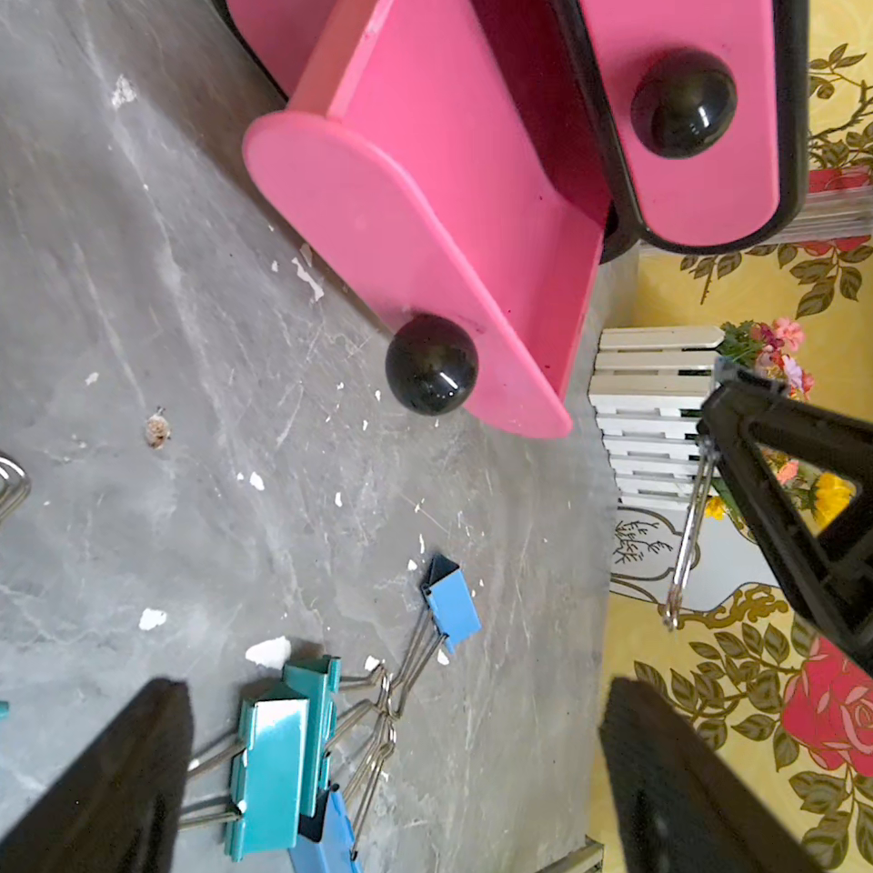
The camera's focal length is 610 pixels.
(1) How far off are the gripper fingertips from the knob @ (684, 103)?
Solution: 7.1 inches
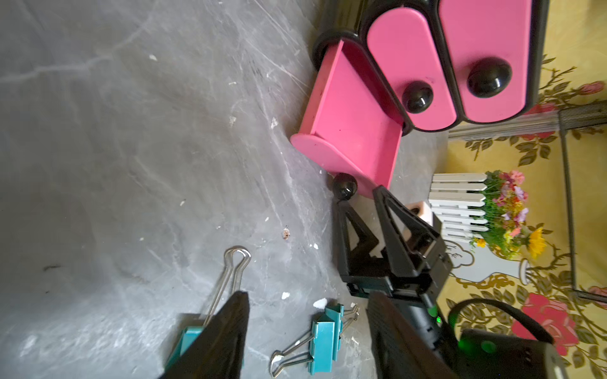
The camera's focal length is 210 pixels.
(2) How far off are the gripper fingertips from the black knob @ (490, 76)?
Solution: 8.9 inches
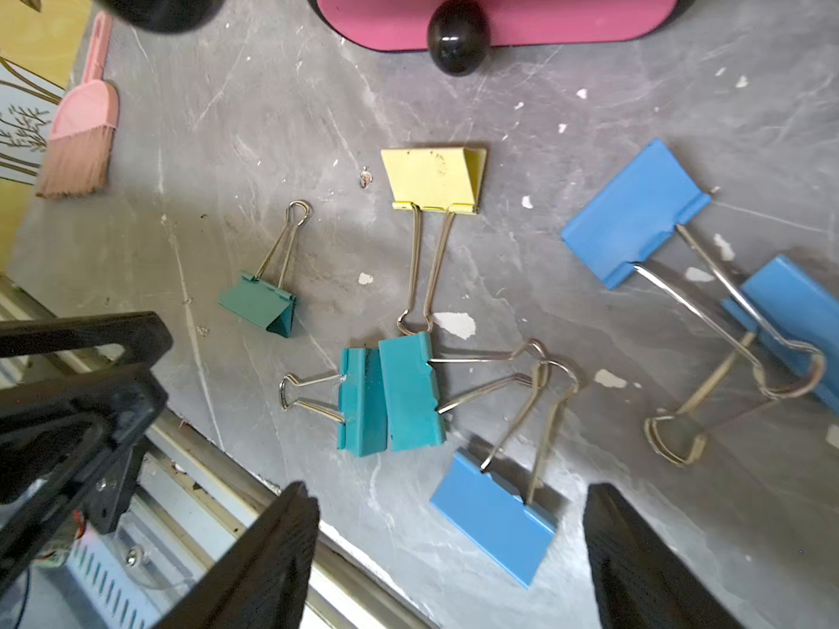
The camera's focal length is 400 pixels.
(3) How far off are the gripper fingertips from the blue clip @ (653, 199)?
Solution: 5.3 inches
